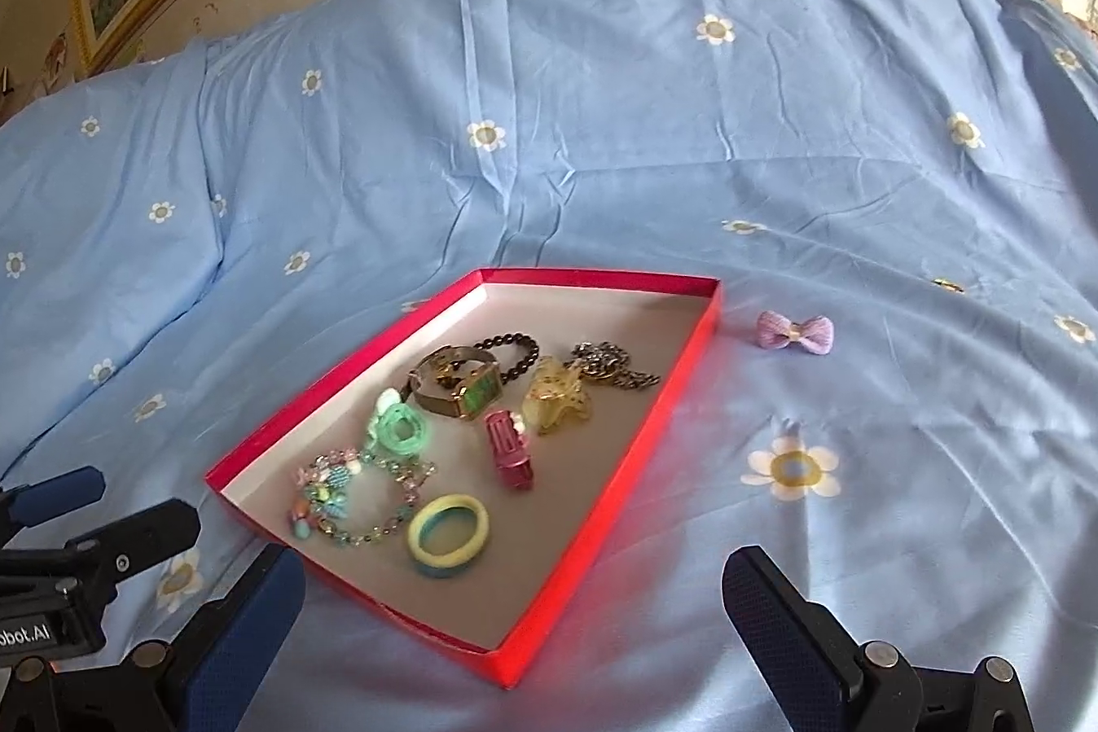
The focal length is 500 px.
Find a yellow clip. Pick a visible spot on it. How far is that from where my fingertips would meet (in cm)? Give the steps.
Where the fingertips would meet: pixel (514, 540), depth ≈ 12.9 cm
Yellow clip: pixel (559, 400), depth ≈ 26.1 cm
Forward = object depth − fingertip depth = 26.1 − 12.9 = 13.2 cm
Right of the fingertips ≈ 2.5 cm
Down from the fingertips ≈ -3.7 cm
Distance = √(forward² + right² + down²) = √(13.2² + 2.5² + (-3.7)²) = 13.9 cm
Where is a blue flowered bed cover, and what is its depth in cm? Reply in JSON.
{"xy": [826, 576], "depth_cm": 14.8}
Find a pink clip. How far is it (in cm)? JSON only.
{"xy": [507, 453], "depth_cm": 23.7}
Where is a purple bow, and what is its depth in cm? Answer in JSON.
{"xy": [795, 331], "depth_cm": 25.5}
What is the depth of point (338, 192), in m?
0.648
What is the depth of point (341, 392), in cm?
32.5
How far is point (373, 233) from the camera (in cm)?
62.2
